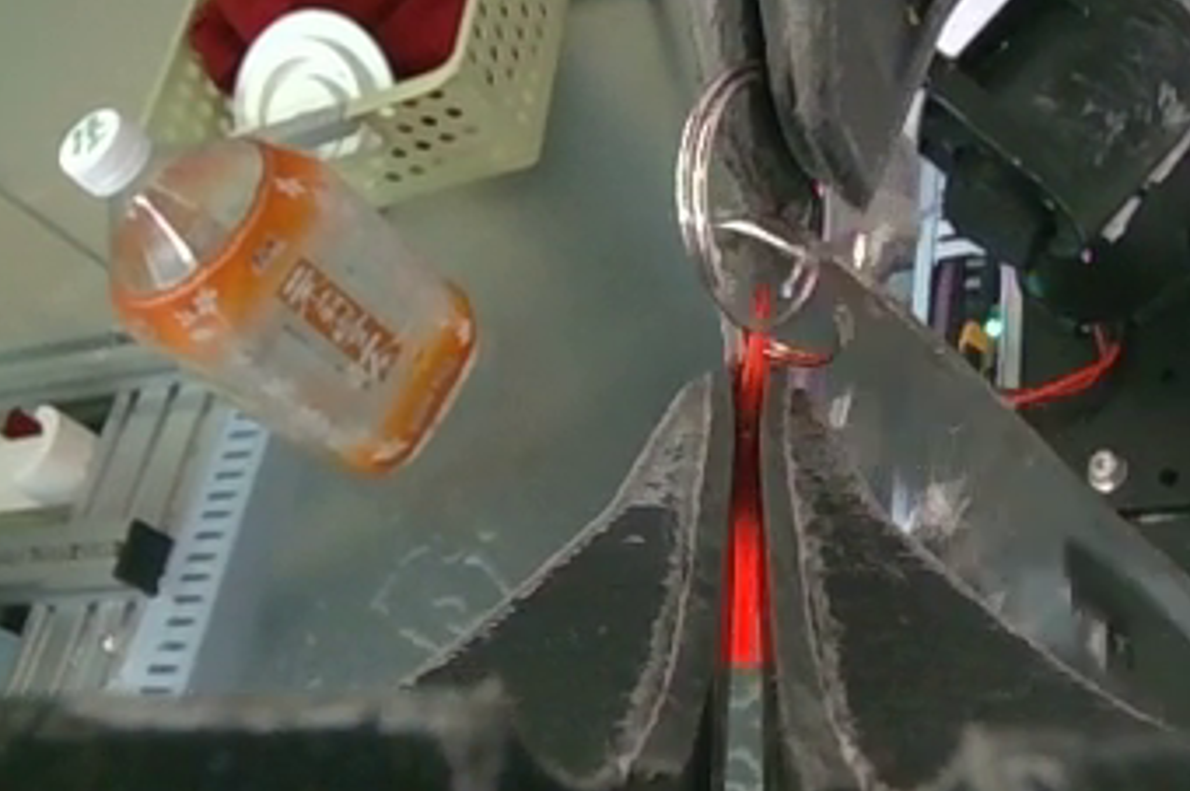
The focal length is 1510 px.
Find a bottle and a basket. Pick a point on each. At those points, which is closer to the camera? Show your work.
Bottle: at (271, 278), depth: about 59.3 cm
Basket: at (456, 120), depth: about 72.9 cm
Compare the depths: 59.3 < 72.9
Closer to the camera: bottle
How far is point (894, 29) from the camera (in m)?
0.143
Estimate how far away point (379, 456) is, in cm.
66.1
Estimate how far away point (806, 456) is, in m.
0.120
